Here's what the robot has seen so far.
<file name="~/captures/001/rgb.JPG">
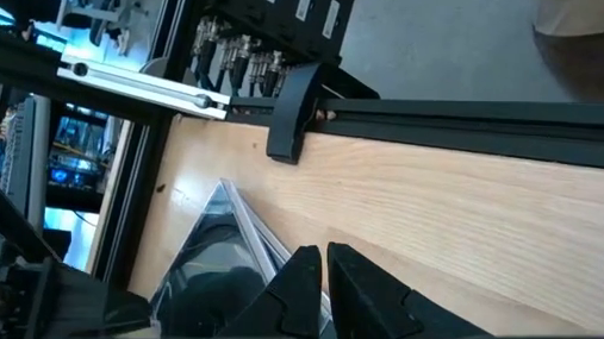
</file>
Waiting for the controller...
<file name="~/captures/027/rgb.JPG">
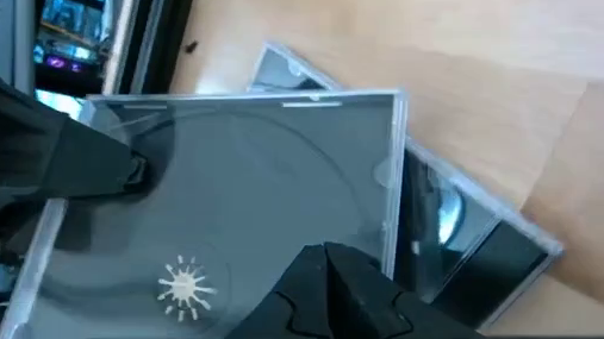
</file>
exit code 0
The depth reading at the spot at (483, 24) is 10.9 cm.
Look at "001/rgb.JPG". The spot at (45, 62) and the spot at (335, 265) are 33.1 cm apart.
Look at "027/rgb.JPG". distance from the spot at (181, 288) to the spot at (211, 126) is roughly 5.7 cm
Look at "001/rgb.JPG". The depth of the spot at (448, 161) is 15.0 cm.
